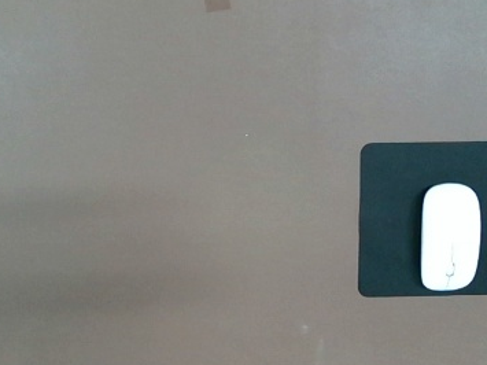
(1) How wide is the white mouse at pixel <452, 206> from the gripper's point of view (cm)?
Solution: Edge to edge, the white mouse at pixel <452, 206> spans 6.0cm.
